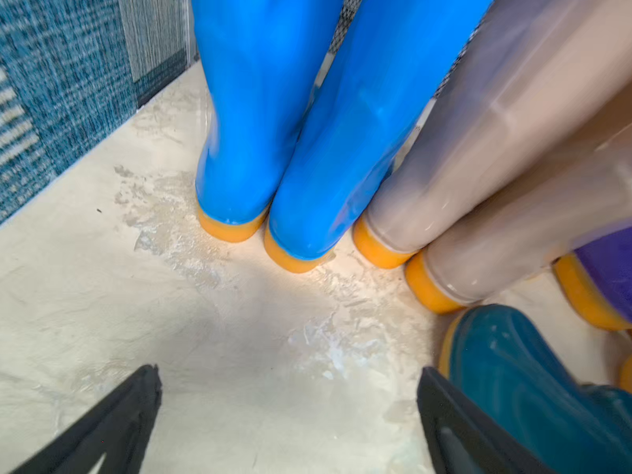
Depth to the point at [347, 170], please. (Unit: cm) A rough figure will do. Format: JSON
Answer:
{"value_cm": 13}
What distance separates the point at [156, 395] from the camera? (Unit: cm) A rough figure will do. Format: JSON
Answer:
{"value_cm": 9}
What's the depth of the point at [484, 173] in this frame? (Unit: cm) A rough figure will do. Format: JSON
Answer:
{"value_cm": 17}
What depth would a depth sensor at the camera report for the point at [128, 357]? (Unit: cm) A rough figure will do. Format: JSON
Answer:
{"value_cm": 16}
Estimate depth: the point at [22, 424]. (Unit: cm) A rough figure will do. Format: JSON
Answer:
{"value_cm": 12}
